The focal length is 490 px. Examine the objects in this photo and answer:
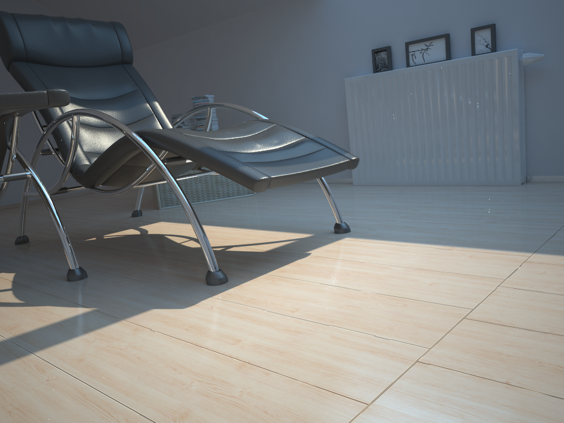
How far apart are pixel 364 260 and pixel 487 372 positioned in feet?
2.73

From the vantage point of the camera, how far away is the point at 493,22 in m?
2.97

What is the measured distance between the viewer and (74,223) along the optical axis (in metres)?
3.35

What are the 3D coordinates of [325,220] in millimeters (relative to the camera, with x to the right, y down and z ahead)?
(229, 45, 2551)

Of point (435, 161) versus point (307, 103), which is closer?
point (435, 161)

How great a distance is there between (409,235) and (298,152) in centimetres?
58

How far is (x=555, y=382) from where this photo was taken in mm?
880

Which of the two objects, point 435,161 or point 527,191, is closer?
point 527,191

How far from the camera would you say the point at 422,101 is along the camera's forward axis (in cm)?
324

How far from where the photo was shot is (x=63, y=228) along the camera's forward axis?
1.94 m

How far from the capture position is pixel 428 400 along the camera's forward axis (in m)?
0.87

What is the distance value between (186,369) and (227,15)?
12.8ft

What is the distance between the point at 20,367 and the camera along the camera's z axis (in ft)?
3.89

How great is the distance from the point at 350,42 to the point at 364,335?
9.70 feet

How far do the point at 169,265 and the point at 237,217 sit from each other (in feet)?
3.15

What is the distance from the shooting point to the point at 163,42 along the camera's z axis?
5.09 metres

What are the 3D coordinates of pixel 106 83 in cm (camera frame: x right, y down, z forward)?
(-101, -73, 280)

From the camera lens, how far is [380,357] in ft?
3.41

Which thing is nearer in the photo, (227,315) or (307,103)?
(227,315)

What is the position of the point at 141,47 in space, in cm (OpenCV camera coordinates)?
(-153, -179, 534)

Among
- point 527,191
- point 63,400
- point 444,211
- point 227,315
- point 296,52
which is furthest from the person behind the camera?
point 296,52

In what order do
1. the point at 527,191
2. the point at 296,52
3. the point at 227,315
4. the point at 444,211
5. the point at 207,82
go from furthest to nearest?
the point at 207,82 → the point at 296,52 → the point at 527,191 → the point at 444,211 → the point at 227,315

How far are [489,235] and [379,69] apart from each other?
1937 millimetres
